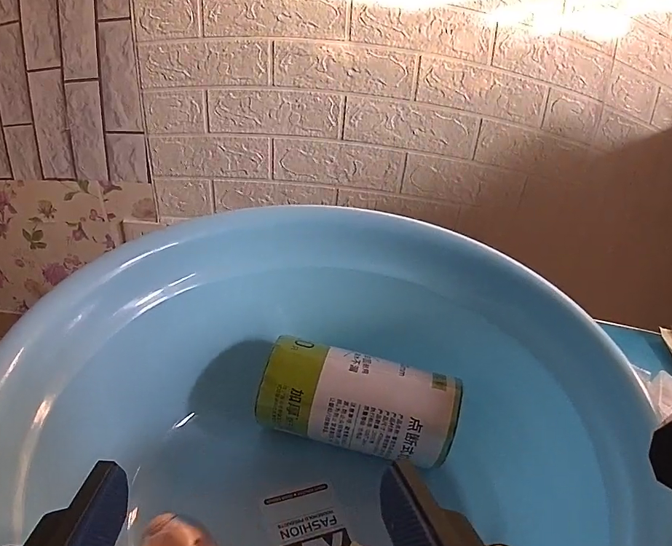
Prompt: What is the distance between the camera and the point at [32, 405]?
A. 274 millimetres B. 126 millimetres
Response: B.

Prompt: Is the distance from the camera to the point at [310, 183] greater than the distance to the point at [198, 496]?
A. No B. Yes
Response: B.

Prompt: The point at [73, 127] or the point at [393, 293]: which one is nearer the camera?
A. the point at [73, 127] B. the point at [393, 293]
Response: B.

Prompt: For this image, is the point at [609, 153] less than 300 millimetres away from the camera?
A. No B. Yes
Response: A.

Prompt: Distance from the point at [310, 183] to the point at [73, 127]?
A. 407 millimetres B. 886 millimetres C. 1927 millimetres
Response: A.

